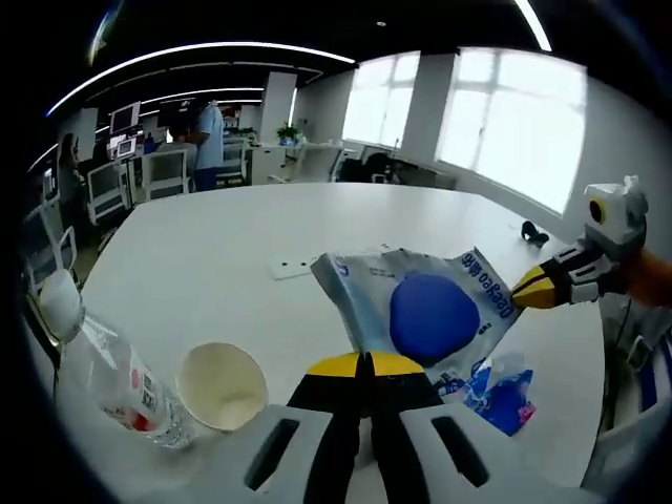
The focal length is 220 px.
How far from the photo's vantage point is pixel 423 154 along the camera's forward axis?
2.634m

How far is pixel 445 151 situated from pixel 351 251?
2.653 m

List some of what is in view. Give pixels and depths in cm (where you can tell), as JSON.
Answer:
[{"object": "white power strip", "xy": [299, 266], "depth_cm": 38.2}, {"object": "small crumpled blue wrapper", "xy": [504, 384], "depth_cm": 17.6}, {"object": "red label", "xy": [139, 421]}, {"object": "white table", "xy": [231, 236], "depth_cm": 42.7}, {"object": "empty white paper cup", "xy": [222, 385], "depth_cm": 14.4}]

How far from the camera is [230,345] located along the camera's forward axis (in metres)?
0.137

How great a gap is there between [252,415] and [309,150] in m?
1.741

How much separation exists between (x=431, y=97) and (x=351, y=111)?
190.2 centimetres

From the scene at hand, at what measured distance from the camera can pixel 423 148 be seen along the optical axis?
260.8 cm

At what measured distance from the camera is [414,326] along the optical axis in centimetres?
15.5

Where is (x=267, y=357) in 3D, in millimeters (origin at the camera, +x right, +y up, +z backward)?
(-102, -111, -219)

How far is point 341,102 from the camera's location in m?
3.813

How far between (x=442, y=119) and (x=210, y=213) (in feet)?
9.269

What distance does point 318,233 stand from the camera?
0.503m

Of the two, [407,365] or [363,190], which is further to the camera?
[363,190]

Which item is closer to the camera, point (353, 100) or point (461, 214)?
point (461, 214)

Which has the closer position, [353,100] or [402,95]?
[402,95]

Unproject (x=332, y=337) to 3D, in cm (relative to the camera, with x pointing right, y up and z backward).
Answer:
(-3.1, -9.8, -26.5)

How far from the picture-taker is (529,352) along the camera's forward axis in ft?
0.880

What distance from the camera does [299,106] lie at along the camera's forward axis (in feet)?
16.722
